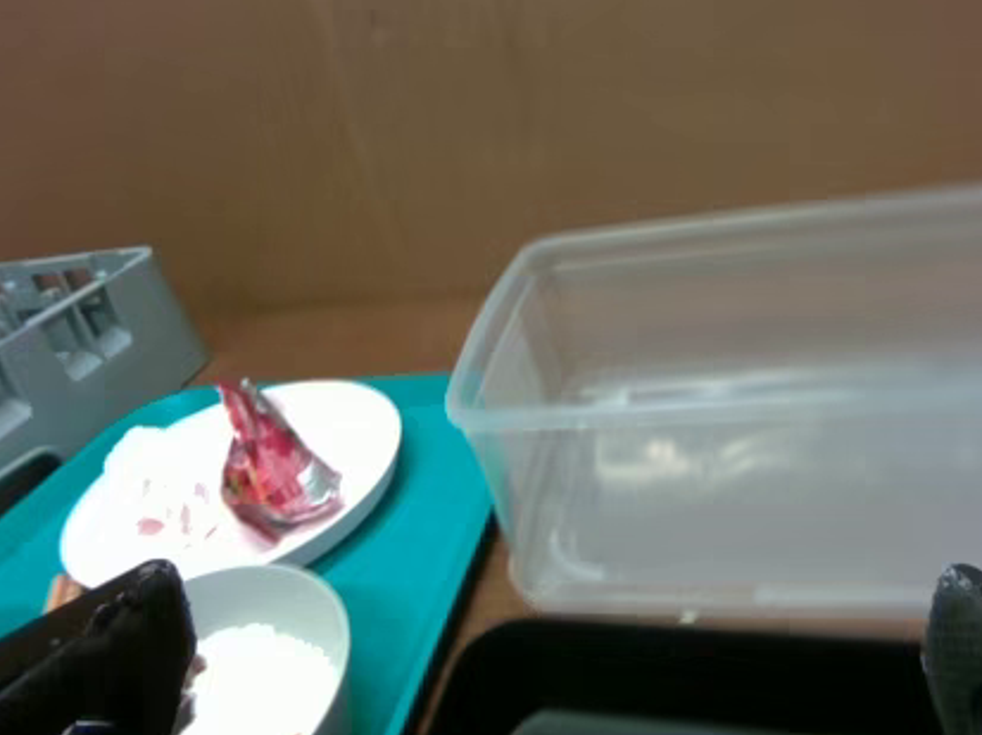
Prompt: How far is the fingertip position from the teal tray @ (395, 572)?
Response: About 30 centimeters.

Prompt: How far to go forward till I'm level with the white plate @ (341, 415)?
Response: About 34 centimeters.

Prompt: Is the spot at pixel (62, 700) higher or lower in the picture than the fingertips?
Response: Lower.

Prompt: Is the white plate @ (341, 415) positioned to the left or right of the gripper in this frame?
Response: Left.

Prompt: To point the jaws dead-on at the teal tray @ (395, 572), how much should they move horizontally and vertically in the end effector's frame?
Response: 8 centimeters left, 19 centimeters down.

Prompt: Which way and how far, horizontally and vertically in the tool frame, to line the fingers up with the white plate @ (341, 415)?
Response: 13 centimeters left, 18 centimeters down.

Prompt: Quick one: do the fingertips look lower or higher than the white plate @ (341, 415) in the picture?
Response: Lower.

